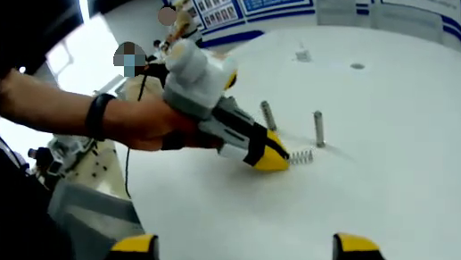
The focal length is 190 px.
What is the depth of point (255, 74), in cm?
54.0
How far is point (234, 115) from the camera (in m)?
0.243
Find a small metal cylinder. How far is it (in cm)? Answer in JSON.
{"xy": [317, 114], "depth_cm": 23.2}
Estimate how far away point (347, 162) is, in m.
0.229
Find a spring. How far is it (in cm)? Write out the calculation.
Location: (300, 157)
Edges: (289, 158), (312, 156)
Apparent size = √((312 − 289)² + (158 − 156)²) = 23 px
Physical size ≈ 3.3 cm
Depth = focal length × physical size ÷ apparent size = 190 × 3.3 ÷ 23 = 27.3 cm
